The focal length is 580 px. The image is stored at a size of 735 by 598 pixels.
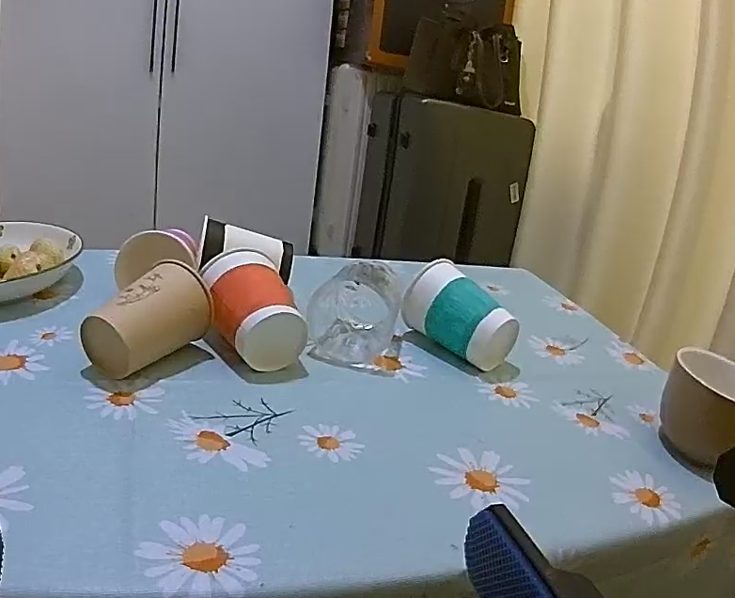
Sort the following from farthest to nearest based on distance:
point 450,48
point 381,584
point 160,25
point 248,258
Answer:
point 160,25 → point 450,48 → point 248,258 → point 381,584

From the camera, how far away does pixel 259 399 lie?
405 millimetres

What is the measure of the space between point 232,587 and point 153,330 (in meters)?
0.21

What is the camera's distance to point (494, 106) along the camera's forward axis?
141.5cm

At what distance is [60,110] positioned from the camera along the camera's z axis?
148.1cm

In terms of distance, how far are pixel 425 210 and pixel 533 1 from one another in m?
0.70

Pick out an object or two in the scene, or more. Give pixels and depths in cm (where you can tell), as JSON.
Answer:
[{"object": "clear glass tumbler", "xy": [355, 314]}, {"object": "teal-sleeved paper cup", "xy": [459, 314], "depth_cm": 50.4}, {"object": "black-and-white cup", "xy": [242, 241]}, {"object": "plain kraft paper cup", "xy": [147, 321], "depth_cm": 38.7}, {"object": "white wardrobe", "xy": [161, 6], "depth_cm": 147.5}, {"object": "pink-rimmed cup", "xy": [153, 250]}]

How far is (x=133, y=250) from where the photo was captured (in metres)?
0.49

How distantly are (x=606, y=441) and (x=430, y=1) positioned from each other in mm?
1381

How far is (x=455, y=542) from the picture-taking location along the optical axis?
30.1 centimetres

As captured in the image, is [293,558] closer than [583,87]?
Yes

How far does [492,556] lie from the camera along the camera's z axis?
0.338ft

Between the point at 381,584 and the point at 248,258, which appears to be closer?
the point at 381,584

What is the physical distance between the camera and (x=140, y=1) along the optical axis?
144.9cm

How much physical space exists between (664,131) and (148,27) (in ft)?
4.55

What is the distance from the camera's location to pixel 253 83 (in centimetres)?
165.8

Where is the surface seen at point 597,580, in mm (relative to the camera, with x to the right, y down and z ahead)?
(160, 175, 329)

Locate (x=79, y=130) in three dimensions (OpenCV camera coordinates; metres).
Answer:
(-0.826, -0.522, 1.523)
